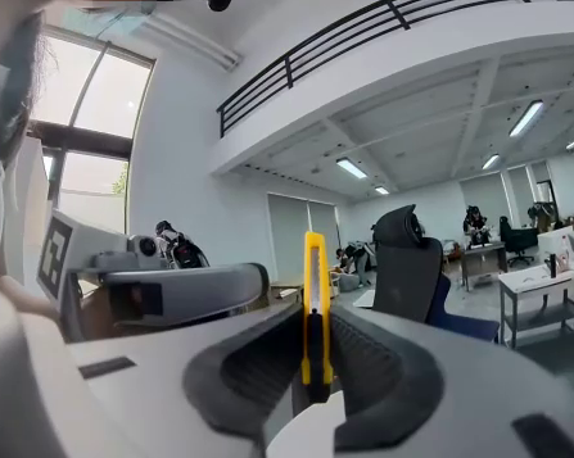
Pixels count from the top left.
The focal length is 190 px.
**Question:** Is point [226, 54] farther from the camera than point [407, 125]?
(A) Yes (B) No
**Answer:** A

**Question:** Estimate how far point [407, 103] lies from point [288, 236] in the physical scene.
(A) 190 cm (B) 317 cm (C) 530 cm (D) 113 cm
**Answer:** B

**Question:** What distance is point [415, 113] from the camera at?
(A) 425 cm (B) 197 cm
**Answer:** B

**Question:** Please determine how far apart point [270, 240] and point [415, 113] are.
(A) 207 cm (B) 315 cm (C) 136 cm
**Answer:** B

**Question:** Camera-wise, point [270, 240] or point [407, 103], which is closer?
(A) point [270, 240] (B) point [407, 103]
**Answer:** B

**Question:** At what distance from the camera does point [382, 158] appear?
(A) 503 cm (B) 337 cm (C) 226 cm
**Answer:** B

**Question:** Tell me the distance between point [382, 158] and point [226, 54].
(A) 44 cm (B) 355 cm (C) 89 cm (D) 177 cm
**Answer:** B

